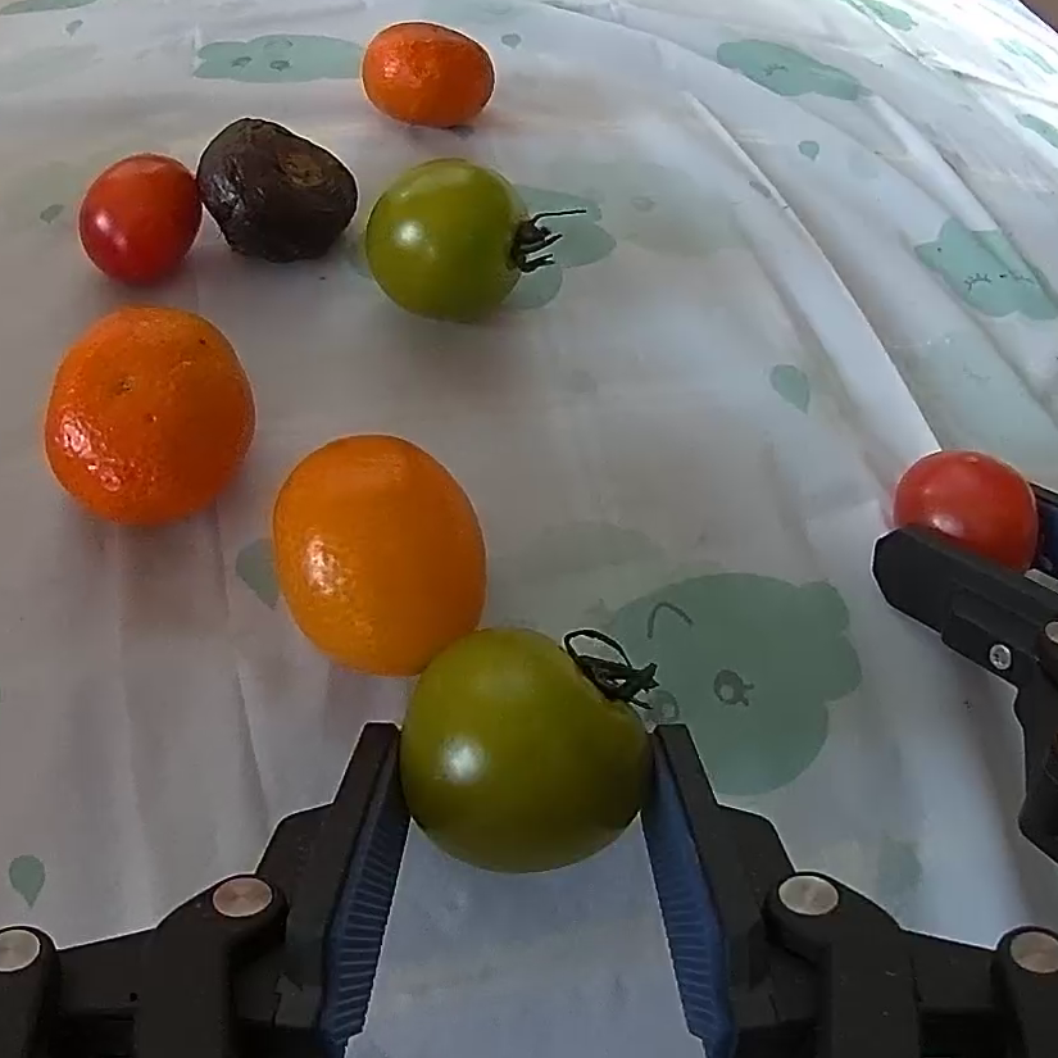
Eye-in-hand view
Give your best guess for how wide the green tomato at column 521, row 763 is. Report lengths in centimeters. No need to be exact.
4 centimeters

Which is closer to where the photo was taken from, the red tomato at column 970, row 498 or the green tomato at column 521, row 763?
The green tomato

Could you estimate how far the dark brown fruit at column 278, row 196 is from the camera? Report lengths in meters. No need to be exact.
0.16 meters

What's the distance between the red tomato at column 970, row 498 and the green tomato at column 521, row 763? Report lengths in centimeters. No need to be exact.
11 centimeters

